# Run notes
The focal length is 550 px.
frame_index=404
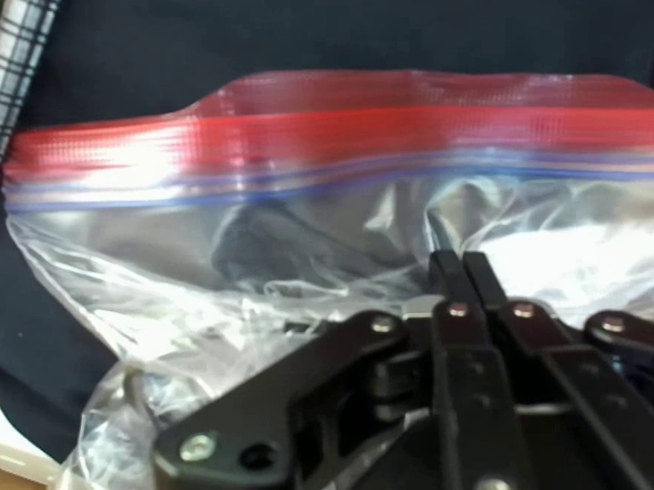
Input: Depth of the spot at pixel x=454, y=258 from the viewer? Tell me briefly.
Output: That's 15.9 centimetres.
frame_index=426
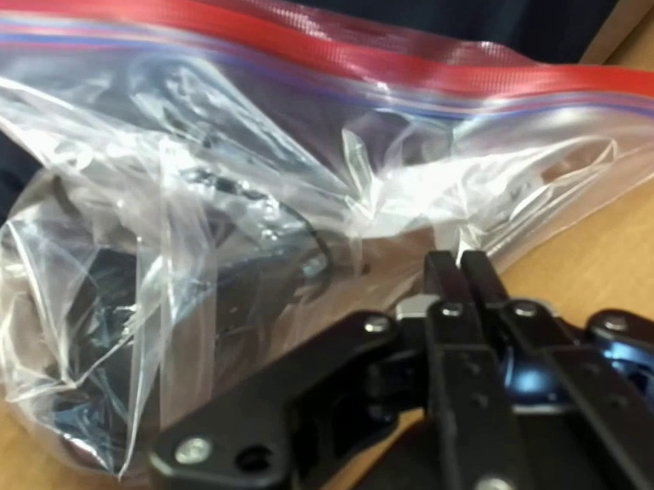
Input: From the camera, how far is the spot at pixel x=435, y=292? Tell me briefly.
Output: 14.6 centimetres.
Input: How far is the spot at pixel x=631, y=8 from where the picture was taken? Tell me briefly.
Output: I'd estimate 25.2 centimetres.
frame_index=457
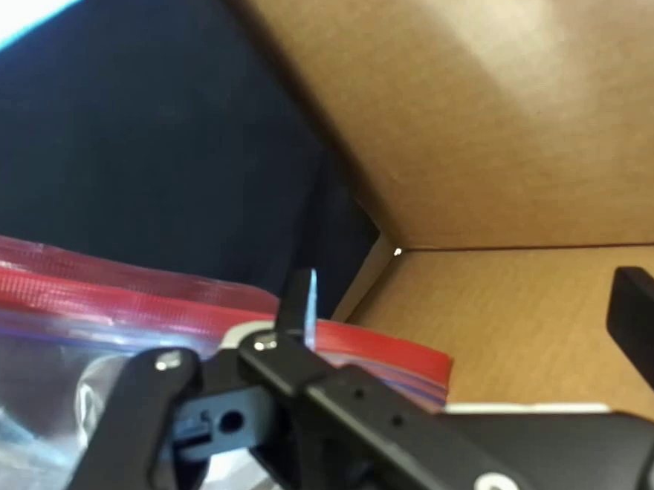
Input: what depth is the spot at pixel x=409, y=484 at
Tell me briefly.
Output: Somewhere near 7.4 centimetres.
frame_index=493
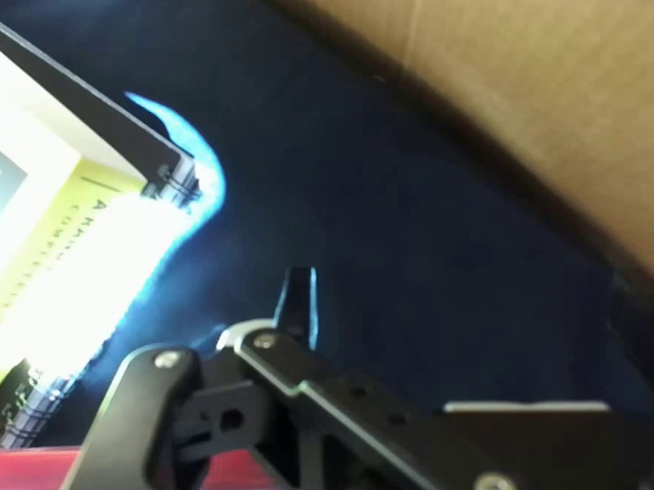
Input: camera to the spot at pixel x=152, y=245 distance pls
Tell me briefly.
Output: 22.3 centimetres from the camera.
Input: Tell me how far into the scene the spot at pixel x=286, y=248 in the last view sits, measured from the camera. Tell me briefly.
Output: I'd estimate 22.4 centimetres.
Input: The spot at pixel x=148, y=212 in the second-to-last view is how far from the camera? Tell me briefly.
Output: Somewhere near 21.9 centimetres.
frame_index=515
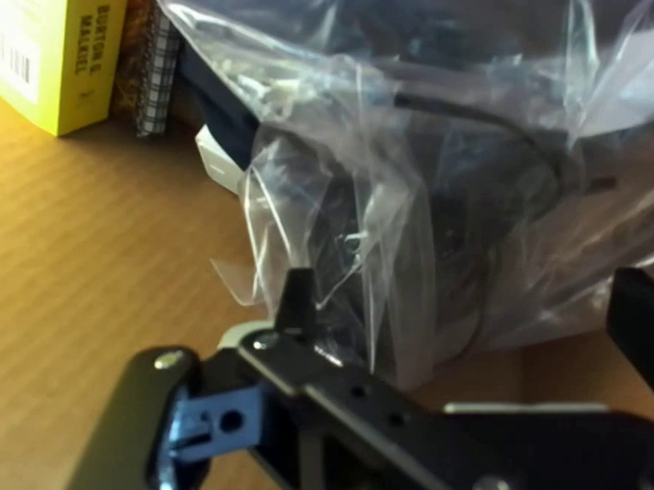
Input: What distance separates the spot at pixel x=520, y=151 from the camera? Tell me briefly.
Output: The spot at pixel x=520, y=151 sits about 18.2 centimetres away.
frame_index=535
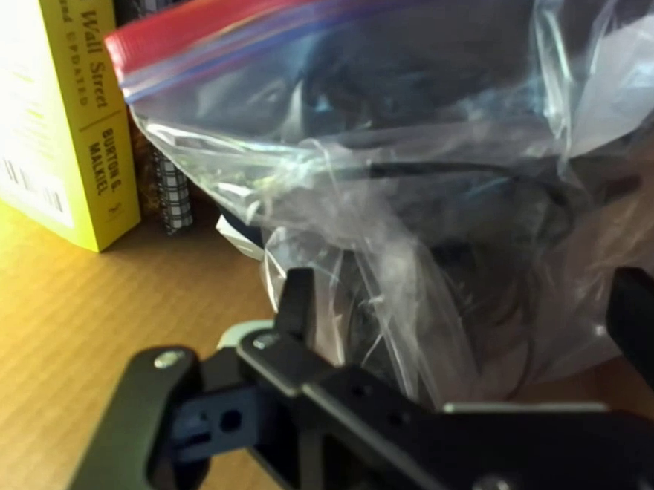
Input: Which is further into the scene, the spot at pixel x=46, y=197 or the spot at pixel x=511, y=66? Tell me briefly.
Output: Looks like the spot at pixel x=46, y=197.
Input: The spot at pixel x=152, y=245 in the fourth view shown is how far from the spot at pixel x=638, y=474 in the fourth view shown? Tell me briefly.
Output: It comes to 18.8 centimetres.
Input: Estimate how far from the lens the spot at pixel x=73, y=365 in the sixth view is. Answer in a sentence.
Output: The spot at pixel x=73, y=365 in the sixth view sits about 23.1 centimetres away.
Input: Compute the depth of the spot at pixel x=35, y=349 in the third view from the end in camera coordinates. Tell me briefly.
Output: Roughly 21.7 centimetres from the viewpoint.
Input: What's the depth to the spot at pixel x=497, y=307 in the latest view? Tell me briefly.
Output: About 19.8 centimetres from the camera.
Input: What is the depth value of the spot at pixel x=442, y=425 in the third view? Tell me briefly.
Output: Its depth is about 8.3 centimetres.
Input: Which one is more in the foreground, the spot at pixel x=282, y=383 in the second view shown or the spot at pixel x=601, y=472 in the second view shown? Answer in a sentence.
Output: The spot at pixel x=601, y=472 in the second view shown sits closer.
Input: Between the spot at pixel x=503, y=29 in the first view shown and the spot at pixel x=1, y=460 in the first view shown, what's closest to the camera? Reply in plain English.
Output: Closer: the spot at pixel x=503, y=29 in the first view shown
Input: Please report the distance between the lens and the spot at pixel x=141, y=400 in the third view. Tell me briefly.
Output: Depth: 9.9 centimetres.
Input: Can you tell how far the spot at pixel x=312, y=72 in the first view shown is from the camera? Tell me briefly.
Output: 16.2 centimetres, roughly.
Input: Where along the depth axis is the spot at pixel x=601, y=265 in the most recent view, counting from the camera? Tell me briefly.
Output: It's 19.7 centimetres away.
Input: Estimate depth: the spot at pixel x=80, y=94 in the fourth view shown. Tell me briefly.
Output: I'd estimate 22.8 centimetres.
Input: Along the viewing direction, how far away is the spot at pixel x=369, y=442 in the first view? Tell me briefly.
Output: It's roughly 11.9 centimetres from the lens.
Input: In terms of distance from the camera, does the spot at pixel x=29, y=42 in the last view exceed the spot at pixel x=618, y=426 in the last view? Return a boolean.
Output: True
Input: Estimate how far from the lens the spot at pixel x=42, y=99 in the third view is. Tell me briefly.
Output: 19.7 centimetres, roughly.
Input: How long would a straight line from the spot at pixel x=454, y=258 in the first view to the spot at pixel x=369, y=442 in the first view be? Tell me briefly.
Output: I'd say 6.2 centimetres.
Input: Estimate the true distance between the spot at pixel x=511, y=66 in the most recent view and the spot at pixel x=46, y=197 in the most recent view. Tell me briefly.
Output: I get 21.5 centimetres.
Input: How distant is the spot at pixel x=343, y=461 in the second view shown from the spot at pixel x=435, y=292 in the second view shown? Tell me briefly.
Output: They're about 5.2 centimetres apart.
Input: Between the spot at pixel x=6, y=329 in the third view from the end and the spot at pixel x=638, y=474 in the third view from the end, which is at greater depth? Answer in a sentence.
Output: The spot at pixel x=6, y=329 in the third view from the end is farther.
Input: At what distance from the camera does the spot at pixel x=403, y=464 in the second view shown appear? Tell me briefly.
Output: Maybe 8.5 centimetres.
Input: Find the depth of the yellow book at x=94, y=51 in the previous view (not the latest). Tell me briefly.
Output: Close to 23.9 centimetres.
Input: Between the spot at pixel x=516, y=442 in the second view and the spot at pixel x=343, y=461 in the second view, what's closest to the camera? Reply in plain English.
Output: Looks like the spot at pixel x=516, y=442 in the second view.
